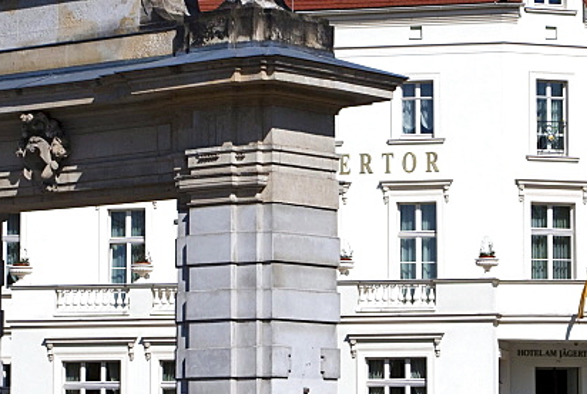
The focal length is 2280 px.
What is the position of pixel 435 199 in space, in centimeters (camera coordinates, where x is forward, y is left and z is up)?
(5730, -357, -7)

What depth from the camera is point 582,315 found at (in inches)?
2227

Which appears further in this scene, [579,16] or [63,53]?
[579,16]

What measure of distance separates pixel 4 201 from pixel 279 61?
216 inches

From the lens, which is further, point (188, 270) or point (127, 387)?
point (127, 387)

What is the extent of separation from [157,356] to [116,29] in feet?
91.9

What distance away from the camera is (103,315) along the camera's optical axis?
57619mm

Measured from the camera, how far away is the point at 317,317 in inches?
1132

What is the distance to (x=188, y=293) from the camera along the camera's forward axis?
28895mm

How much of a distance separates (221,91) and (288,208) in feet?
5.54

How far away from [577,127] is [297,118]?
98.1ft

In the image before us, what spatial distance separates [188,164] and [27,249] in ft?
99.0

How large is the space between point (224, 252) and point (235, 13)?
3013 millimetres

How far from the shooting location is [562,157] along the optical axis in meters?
57.3

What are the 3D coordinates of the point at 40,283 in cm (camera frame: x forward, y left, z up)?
(5819, 643, -221)

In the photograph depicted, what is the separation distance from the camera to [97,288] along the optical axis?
5761 centimetres

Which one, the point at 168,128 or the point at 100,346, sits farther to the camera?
the point at 100,346

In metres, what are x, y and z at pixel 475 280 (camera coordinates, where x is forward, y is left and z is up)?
(56.14, -4.49, -2.08)

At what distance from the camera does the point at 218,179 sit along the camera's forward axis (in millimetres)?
28358

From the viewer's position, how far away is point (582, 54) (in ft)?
189

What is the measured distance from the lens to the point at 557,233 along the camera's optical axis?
57.4m
